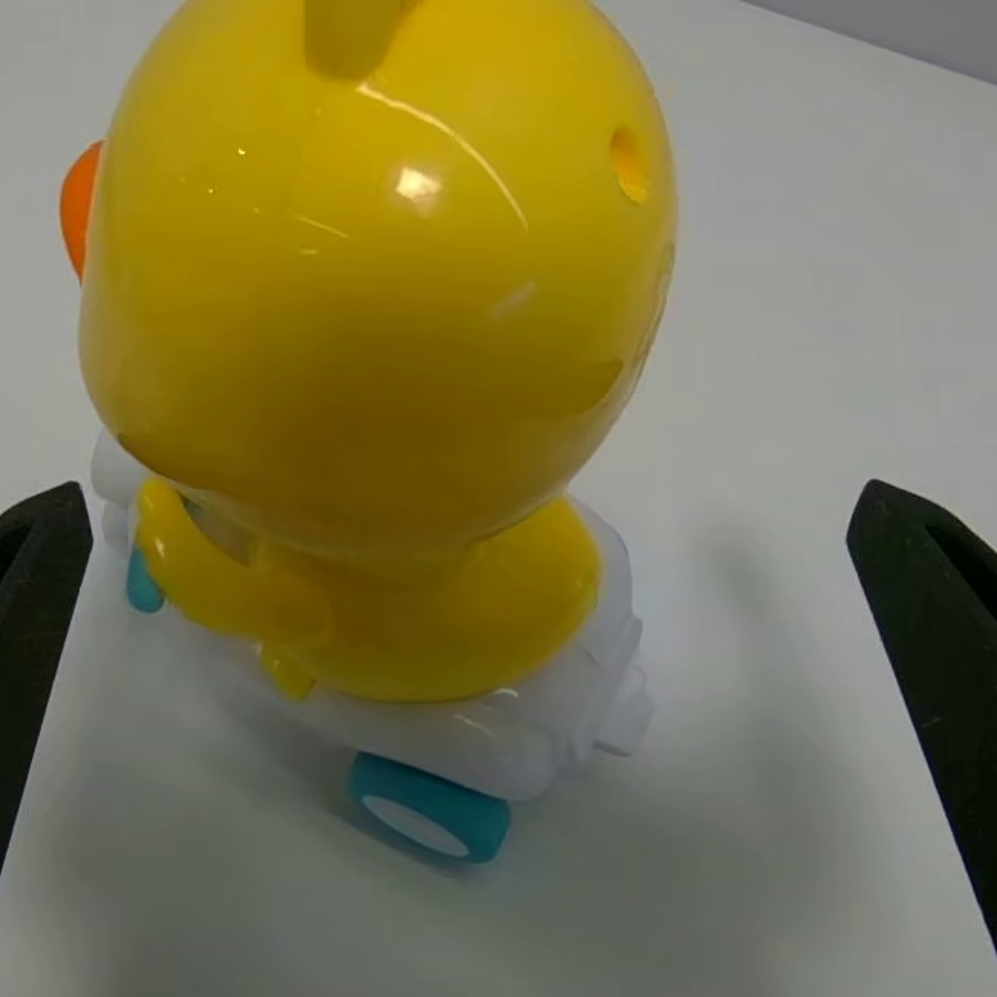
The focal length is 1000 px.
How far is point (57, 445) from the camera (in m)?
0.20
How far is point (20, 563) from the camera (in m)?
0.10
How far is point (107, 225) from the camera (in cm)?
8.0
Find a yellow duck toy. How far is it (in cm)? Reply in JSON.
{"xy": [369, 204], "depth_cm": 7.6}
